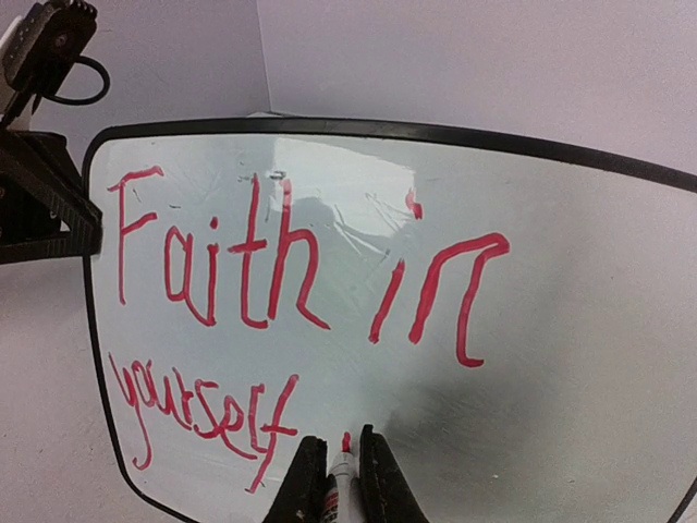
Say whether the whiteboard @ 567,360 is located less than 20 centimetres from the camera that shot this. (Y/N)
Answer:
Y
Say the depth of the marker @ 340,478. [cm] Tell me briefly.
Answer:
Somewhere near 8.2 centimetres.
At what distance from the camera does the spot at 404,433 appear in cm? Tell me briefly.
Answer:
12.0 centimetres or so.
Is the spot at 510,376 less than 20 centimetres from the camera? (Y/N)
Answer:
Y
